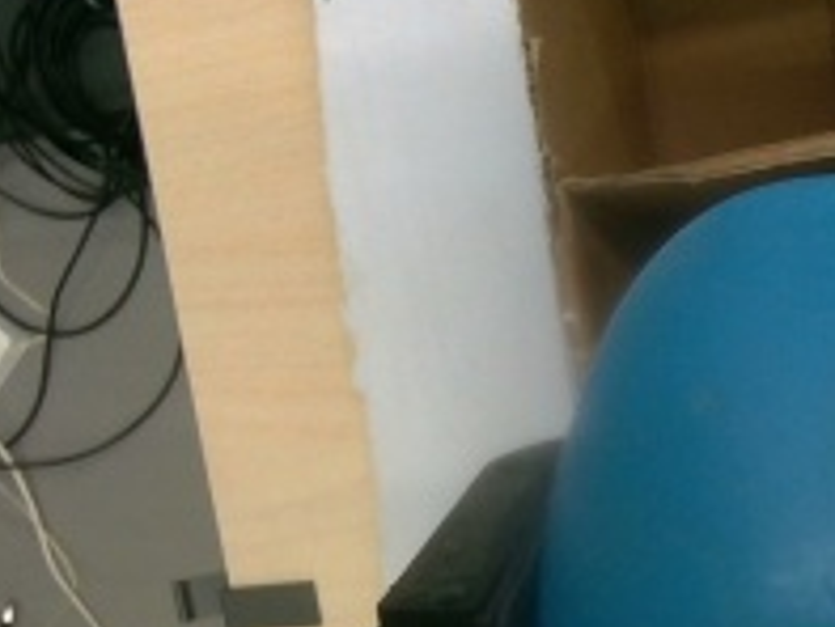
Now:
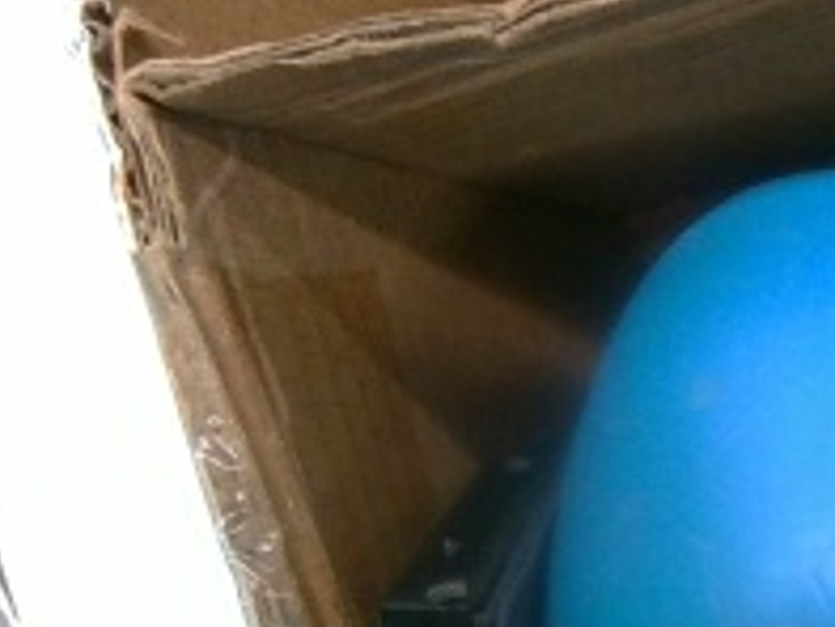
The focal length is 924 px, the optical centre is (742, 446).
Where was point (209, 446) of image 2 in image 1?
[565, 316]
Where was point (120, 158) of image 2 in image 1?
[553, 209]
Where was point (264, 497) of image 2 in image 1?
[580, 339]
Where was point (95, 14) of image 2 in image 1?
[547, 156]
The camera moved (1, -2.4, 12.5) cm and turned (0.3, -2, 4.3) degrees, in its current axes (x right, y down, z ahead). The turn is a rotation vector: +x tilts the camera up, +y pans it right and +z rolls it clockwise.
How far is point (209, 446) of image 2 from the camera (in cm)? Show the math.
In image 1: (565, 316)
Lens distortion: small
Without the rotation = (565, 316) rotated by (-0.3, 2, -4.3) degrees = (589, 334)
Parallax in x = 589 - 209 = 380 px
Pixels from centre = 589 - 742 = -153 px
Depth = (focal length * move right - pixels from centre * move ahead) / parallax = (924 * 1 - (-153) * 12.5) / 380 = (924 - (-1912.5)) / 380 = 2836.5 / 380 = 7.5 cm
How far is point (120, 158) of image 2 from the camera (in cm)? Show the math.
In image 1: (553, 209)
Lens distortion: small
Without the rotation = (553, 209) rotated by (-0.3, 2, -4.3) degrees = (570, 229)
Parallax in x = 570 - 120 = 450 px
Pixels from centre = 570 - 742 = -172 px
Depth = (focal length * move right - pixels from centre * move ahead) / parallax = (924 * 1 - (-172) * 12.5) / 450 = (924 - (-2150)) / 450 = 3074 / 450 = 6.8 cm
